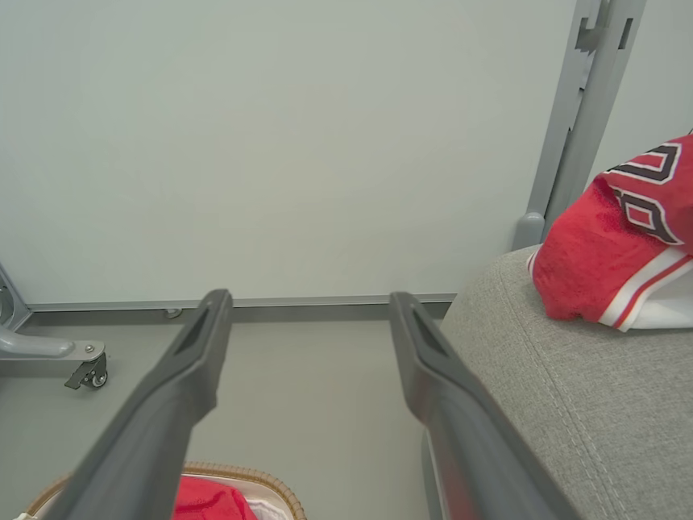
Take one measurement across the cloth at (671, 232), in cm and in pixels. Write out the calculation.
Actual size ≈ 11.5 cm
Edge pixels: (667, 142), (677, 327)
Size in pixels = √((677 − 667)² + (327 − 142)²) = 185 px
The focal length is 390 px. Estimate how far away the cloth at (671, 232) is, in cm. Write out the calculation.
Distance from the camera = focal length × actual size ÷ size in pixels = 390 × 11.5 ÷ 185 = 24.2 cm
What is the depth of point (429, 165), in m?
0.587
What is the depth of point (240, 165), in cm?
60.8
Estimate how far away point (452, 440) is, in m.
0.070
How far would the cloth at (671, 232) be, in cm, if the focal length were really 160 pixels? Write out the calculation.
Distance from the camera = focal length × actual size ÷ size in pixels = 160 × 11.5 ÷ 185 = 9.9 cm
